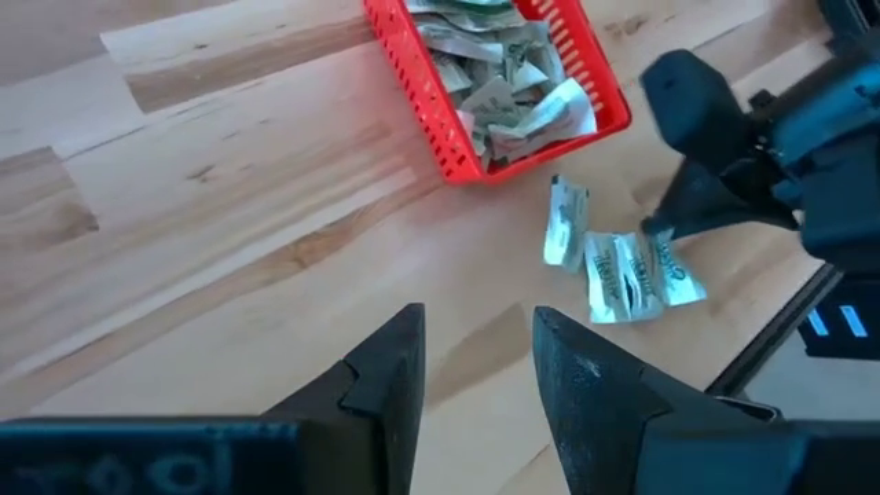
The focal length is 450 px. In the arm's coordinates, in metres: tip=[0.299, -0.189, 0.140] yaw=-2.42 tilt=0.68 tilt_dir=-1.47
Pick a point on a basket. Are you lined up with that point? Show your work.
Basket: pixel (587, 68)
Going straight down, the gripper lands at: (349, 333)
Gap right in the picture ≈ 0.125 m
Gap up in the picture ≈ 0.158 m
Picture right, in the arm's axes = (cos(yaw), sin(yaw)) = (cos(-2.42), sin(-2.42)) = (-0.751, -0.661)
Picture up, in the arm's axes = (-sin(yaw), cos(yaw)) = (0.661, -0.751)
Move = gap right * picture right + gap up * picture up = 0.125 * (-0.751, -0.661) + 0.158 * (0.661, -0.751) = (0.011, -0.201) m
Target = tip + move = (0.299, -0.189) + (0.011, -0.201) = (0.310, -0.390) m
Distance to move = sqrt(0.011^2 + (-0.201)^2) = 0.201 m
Lined up (within 0.02 m)? 0.201 >= 0.02, so no
